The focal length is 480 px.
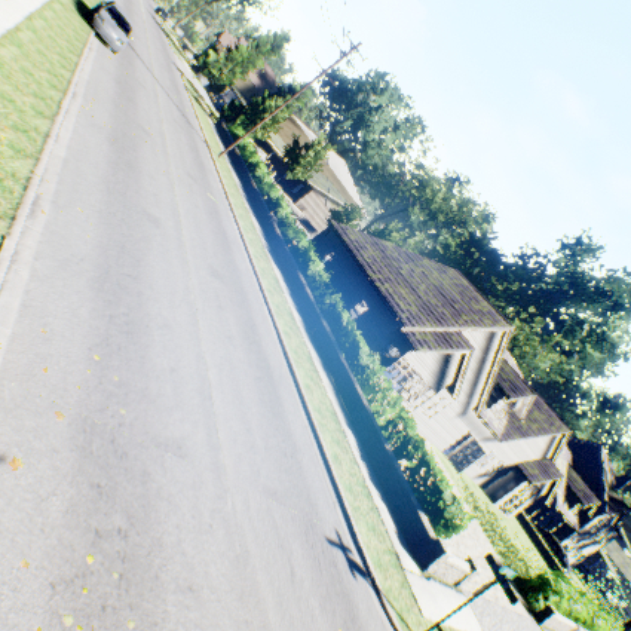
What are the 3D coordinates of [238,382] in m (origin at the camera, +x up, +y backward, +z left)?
(-1.49, -11.62, 1.76)

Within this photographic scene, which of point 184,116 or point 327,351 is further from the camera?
point 184,116

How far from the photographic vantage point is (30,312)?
7.18m

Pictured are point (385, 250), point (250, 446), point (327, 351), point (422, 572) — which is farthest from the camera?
point (385, 250)

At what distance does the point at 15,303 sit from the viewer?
7.04 metres

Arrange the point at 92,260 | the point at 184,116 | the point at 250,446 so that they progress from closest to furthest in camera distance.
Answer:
the point at 92,260, the point at 250,446, the point at 184,116

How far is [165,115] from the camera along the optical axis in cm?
2558

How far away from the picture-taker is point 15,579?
4.85 metres

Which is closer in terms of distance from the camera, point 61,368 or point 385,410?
point 61,368

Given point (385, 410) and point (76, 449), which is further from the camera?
point (385, 410)

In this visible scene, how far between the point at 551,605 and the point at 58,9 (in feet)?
111

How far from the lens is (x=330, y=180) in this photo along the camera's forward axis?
67657mm

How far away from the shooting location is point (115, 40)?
23.4 metres

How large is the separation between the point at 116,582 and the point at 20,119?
951 cm

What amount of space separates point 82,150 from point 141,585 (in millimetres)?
10726

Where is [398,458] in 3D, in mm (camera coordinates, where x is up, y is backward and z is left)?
(-4675, -16463, -2856)

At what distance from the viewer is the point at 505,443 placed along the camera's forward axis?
3330 cm

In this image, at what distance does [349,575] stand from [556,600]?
20.1 m

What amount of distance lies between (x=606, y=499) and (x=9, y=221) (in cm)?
5911

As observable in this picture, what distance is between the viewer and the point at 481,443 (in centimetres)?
3215

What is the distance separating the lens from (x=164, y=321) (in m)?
10.4

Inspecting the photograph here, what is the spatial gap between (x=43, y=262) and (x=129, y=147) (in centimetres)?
957

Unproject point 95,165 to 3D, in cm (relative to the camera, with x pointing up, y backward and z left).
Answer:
(402, -1267, 576)
